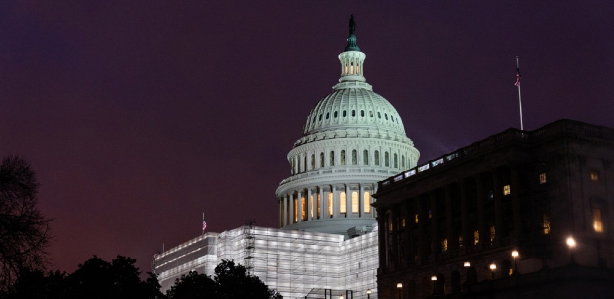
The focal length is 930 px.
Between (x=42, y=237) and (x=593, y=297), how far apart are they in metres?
44.2

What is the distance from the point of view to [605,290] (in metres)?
65.9

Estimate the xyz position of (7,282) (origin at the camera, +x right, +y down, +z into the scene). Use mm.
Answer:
(-10709, 4760, 33156)

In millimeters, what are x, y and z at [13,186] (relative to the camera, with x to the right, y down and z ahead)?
(-11114, 1416, 35219)

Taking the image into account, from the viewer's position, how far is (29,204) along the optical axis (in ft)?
113

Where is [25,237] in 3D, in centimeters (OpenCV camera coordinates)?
(-1039, 326, 3425)

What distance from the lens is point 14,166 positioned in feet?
115

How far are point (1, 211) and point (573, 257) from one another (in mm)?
51969

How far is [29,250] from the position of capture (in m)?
33.0

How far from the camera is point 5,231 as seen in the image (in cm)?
3478

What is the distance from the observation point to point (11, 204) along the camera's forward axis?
3503cm

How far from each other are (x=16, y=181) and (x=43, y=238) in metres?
2.76

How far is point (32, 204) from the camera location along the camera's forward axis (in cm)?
3422

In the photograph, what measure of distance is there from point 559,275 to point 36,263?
43440 mm

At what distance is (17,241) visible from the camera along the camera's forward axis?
34.0 m

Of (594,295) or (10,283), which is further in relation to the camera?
(594,295)

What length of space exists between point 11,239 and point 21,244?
2.05ft

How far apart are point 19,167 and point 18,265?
13.4 feet

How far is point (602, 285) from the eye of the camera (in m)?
66.3

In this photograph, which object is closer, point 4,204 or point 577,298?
point 4,204
